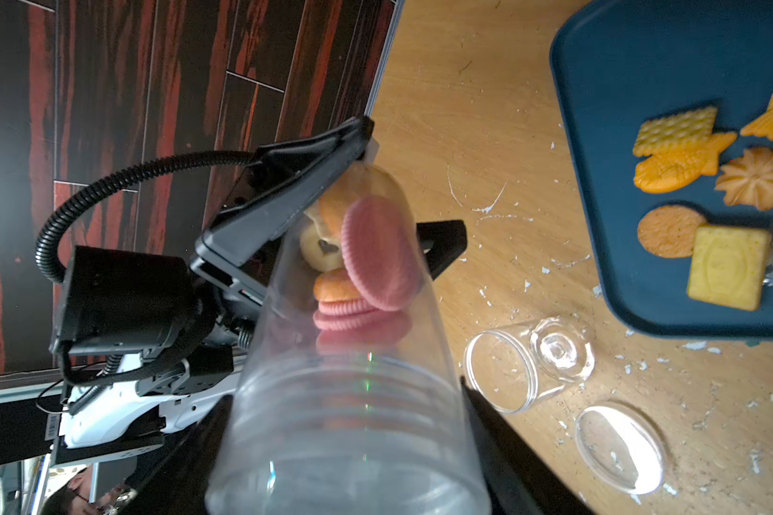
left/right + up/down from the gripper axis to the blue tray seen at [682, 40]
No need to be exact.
Right by 0.29 m; up by 0.10 m.
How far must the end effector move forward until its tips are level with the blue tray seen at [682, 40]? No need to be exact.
0.25 m.
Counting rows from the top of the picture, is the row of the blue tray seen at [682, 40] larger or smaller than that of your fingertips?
Smaller.
